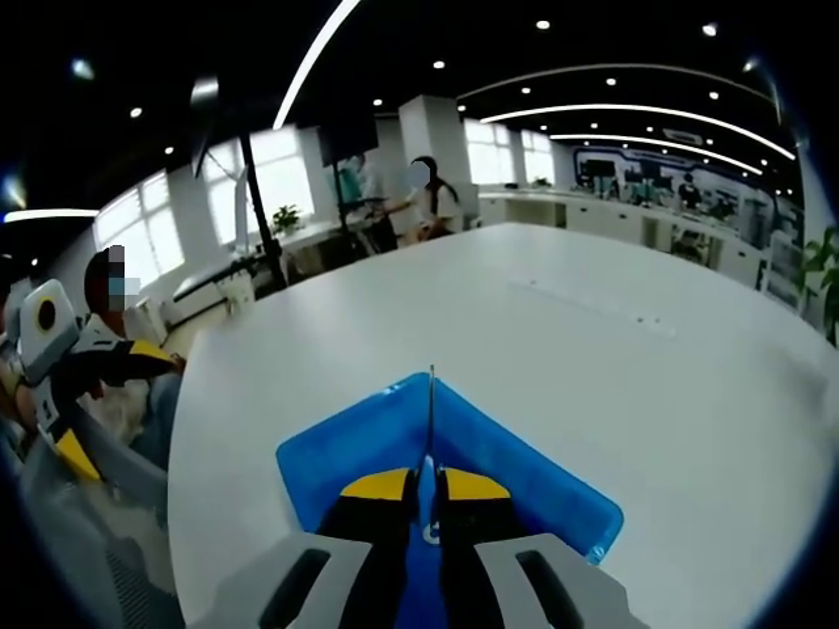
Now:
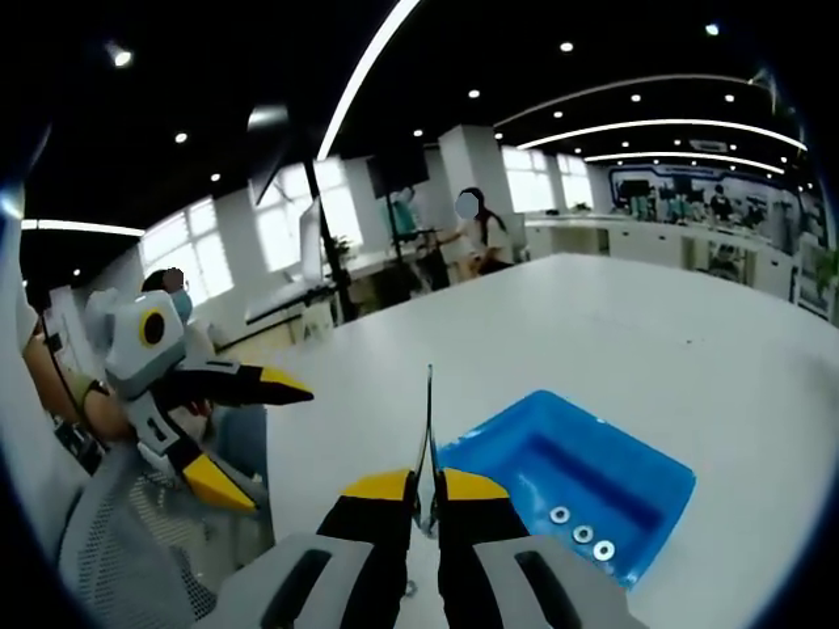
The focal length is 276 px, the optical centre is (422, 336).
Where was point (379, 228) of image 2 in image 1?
[327, 197]
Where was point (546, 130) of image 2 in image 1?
[511, 105]
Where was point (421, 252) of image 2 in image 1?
[368, 221]
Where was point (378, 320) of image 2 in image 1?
[305, 289]
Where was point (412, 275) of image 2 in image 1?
[358, 244]
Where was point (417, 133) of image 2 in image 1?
[377, 102]
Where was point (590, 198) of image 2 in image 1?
[552, 174]
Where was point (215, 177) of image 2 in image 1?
[169, 150]
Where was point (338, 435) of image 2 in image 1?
[231, 415]
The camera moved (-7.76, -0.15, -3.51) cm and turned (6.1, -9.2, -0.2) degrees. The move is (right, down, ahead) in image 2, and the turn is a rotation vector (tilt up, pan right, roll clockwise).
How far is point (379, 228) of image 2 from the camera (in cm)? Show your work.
In image 1: (327, 197)
Lens distortion: too large to triangulate
Depth ≈ 421.5 cm
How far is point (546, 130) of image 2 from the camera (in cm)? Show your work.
In image 1: (511, 105)
Lens distortion: too large to triangulate
Depth ≈ 363.4 cm
